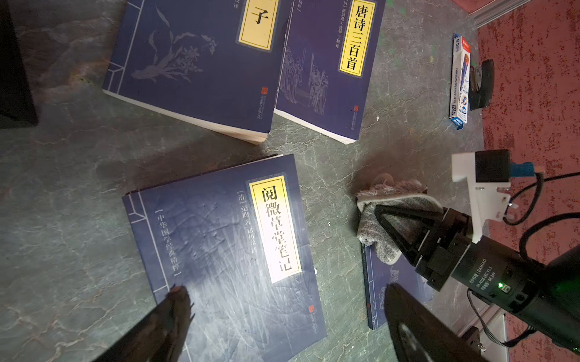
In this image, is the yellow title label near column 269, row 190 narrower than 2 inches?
yes
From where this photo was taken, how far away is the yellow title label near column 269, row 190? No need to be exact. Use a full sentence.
From where the picture was taken, the yellow title label near column 269, row 190 is about 7 inches away.
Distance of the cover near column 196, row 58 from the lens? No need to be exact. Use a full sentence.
In this image, the depth of the cover near column 196, row 58 is roughly 7 inches.
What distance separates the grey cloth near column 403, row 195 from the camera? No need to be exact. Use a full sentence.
The estimated depth of the grey cloth near column 403, row 195 from the camera is 10 inches.
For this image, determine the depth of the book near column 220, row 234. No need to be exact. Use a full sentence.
In camera coordinates, the book near column 220, row 234 has a depth of 7 inches.
